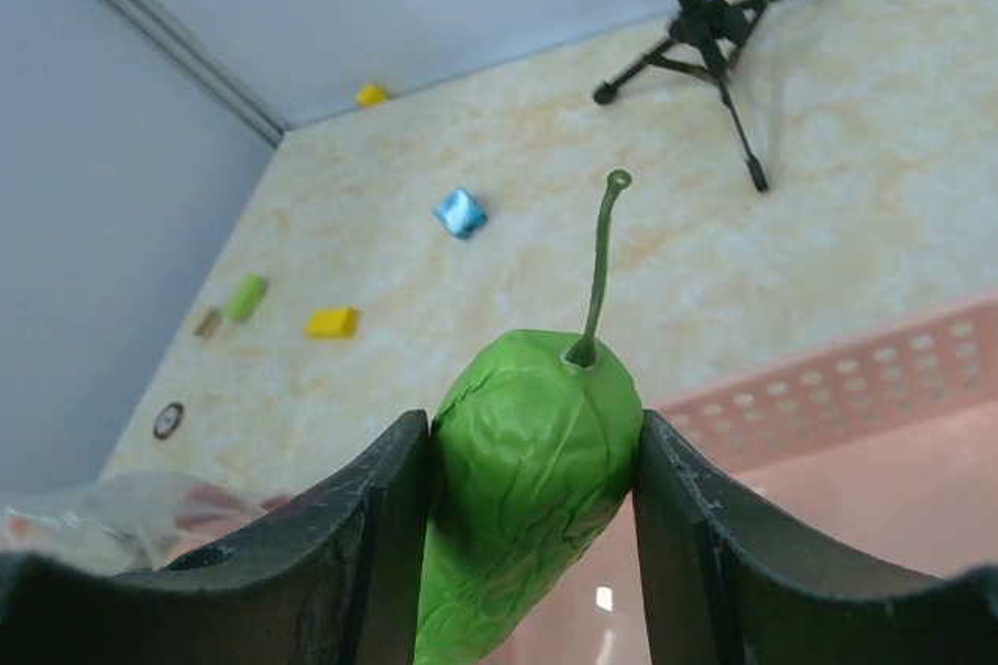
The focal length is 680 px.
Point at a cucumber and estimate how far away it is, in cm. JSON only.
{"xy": [517, 501], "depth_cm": 12.2}
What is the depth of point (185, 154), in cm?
83.1
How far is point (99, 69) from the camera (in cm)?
75.1
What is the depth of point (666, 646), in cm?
10.7
